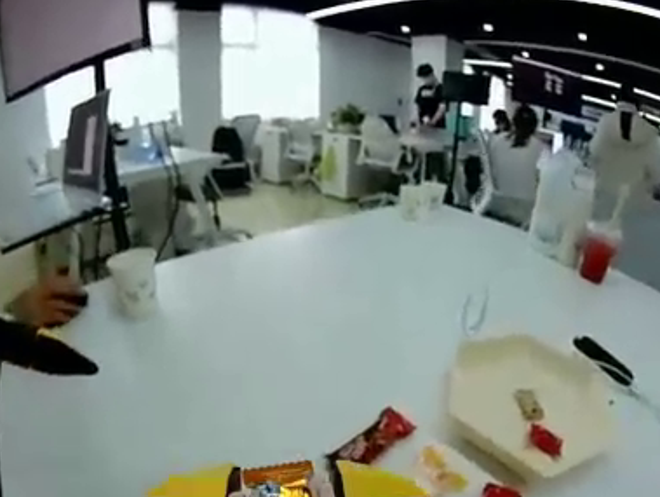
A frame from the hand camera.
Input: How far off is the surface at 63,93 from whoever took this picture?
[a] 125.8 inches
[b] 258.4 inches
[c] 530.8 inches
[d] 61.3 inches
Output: a
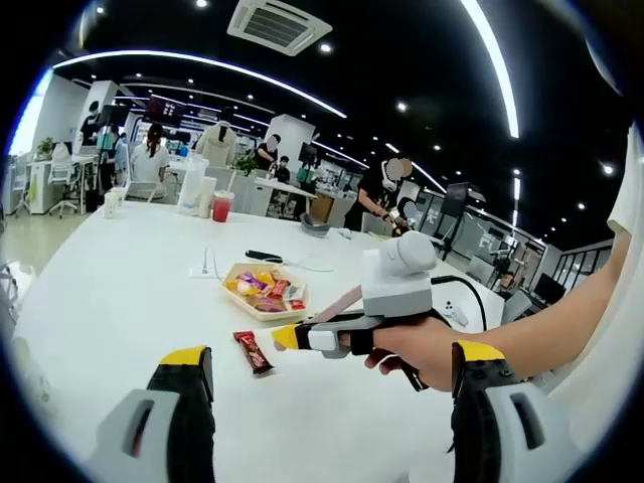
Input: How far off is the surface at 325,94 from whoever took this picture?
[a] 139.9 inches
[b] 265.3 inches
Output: a
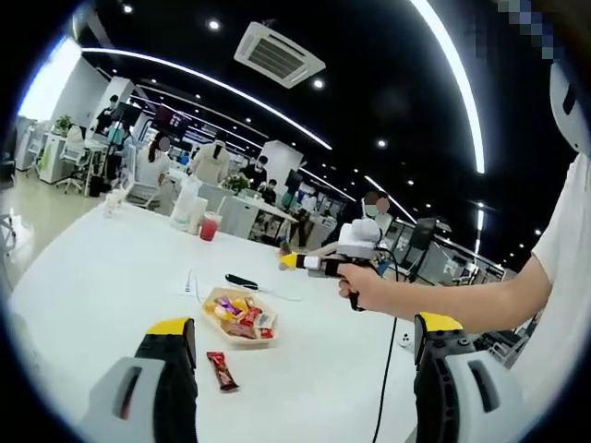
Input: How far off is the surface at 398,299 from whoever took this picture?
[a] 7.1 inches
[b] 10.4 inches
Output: b
